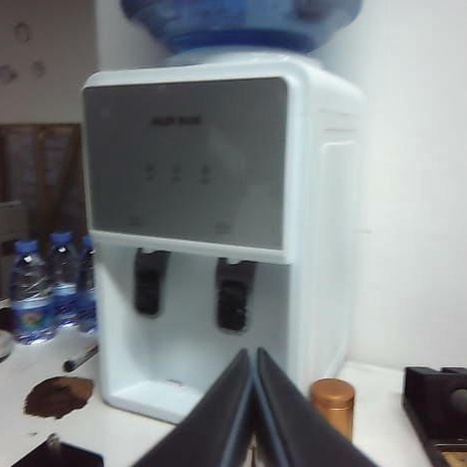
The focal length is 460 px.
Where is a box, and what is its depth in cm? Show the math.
Position in the image: (55, 465)
Endpoints: (21, 458), (103, 458)
Size in pixels = 103 - 21 = 82 px
True size ~ 7.9 cm
Depth = focal length * true size / size in pixels = 460 * 7.9 / 82 = 44.3 cm
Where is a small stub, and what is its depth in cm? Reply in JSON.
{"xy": [52, 442], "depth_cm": 45.7}
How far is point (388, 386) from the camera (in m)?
0.60
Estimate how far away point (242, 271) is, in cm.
44.7
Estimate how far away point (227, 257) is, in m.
0.43
